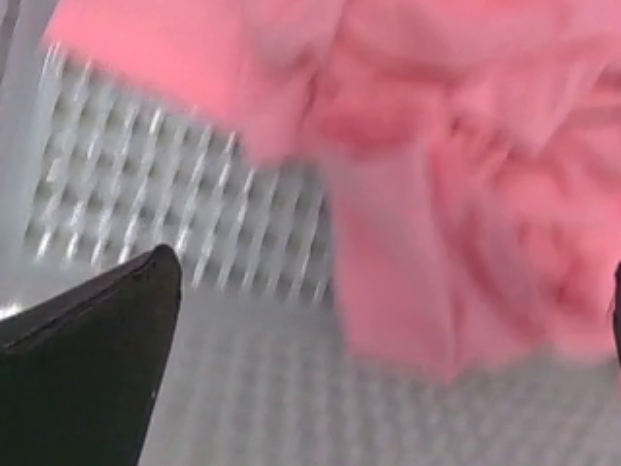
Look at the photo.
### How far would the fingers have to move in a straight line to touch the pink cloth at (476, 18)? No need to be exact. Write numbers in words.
Thirteen centimetres

